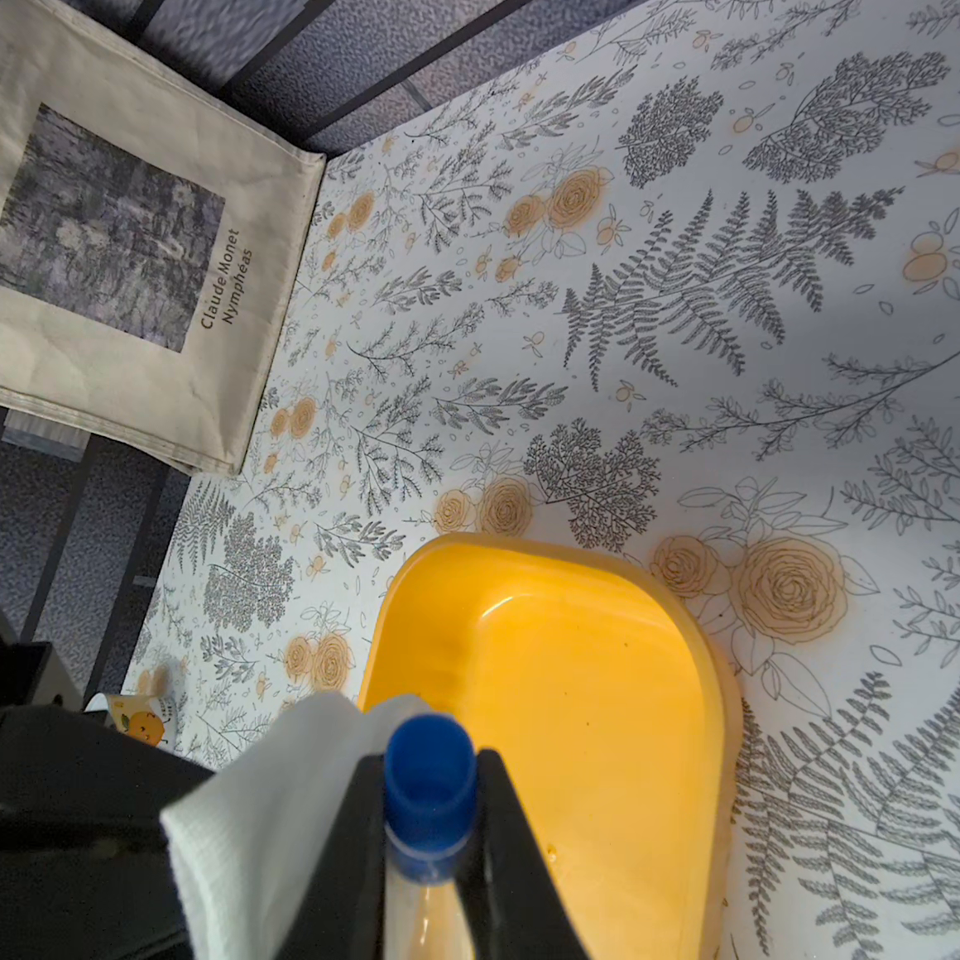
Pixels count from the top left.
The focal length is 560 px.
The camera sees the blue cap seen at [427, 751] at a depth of 8 centimetres.
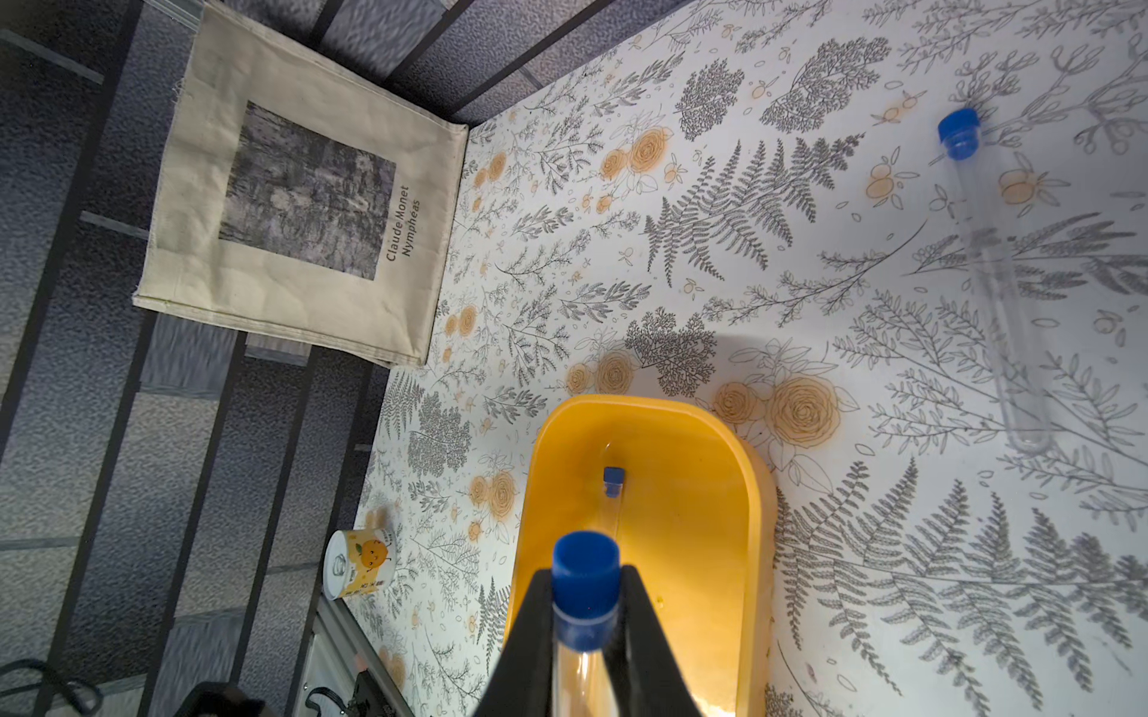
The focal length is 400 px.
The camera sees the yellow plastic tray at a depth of 27 centimetres.
